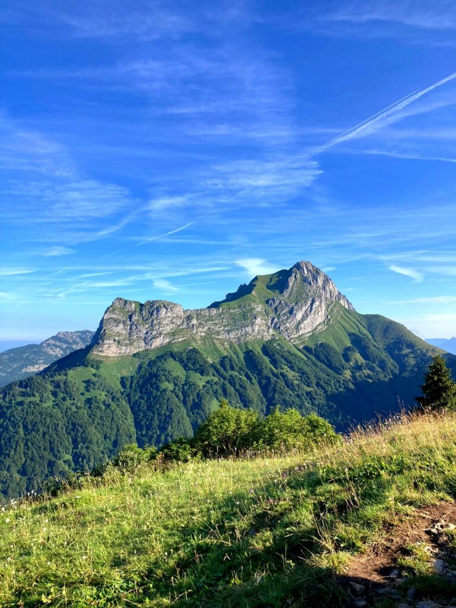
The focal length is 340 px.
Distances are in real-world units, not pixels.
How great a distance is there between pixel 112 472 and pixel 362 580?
46.0 ft

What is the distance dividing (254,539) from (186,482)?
610 cm

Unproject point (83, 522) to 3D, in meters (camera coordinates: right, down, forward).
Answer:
(-4.33, 6.53, 10.20)

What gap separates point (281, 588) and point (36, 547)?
6883mm

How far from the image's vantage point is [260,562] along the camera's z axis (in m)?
6.59

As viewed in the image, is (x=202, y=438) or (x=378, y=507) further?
(x=202, y=438)

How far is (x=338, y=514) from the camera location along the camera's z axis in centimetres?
739

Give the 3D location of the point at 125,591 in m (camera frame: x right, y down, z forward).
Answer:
(-2.02, 5.66, 6.71)

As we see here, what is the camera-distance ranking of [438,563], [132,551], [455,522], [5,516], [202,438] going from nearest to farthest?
1. [438,563]
2. [455,522]
3. [132,551]
4. [5,516]
5. [202,438]

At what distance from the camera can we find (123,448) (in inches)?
1715

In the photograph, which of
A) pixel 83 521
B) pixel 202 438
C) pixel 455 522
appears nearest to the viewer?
pixel 455 522

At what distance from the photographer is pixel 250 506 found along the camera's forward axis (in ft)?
29.5

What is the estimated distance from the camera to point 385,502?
7.16 metres

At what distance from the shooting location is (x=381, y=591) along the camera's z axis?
506 centimetres

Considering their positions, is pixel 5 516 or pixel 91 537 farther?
pixel 5 516

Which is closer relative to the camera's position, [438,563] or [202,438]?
[438,563]

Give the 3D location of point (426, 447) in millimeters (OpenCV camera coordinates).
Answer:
(5603, 4045, 9609)

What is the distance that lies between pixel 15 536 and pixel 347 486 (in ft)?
30.6

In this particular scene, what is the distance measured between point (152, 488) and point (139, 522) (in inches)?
124

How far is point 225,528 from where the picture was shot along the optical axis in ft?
27.0

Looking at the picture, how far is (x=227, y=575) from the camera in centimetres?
659

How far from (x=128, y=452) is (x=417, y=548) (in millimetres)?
29144

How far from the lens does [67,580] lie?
716 cm
